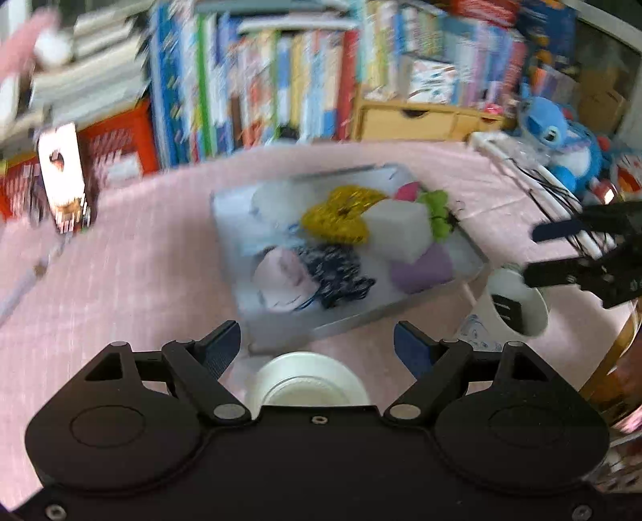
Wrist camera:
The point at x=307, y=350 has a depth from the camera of 11.0 inches.
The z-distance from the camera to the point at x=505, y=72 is 22.3 inches.
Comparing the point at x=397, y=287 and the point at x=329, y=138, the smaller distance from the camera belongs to the point at x=397, y=287.
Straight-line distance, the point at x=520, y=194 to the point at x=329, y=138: 16.6 inches.
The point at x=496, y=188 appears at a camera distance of 20.2 inches.
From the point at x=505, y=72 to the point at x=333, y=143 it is 20.8 inches.
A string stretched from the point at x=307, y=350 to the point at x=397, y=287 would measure 4.8 inches.
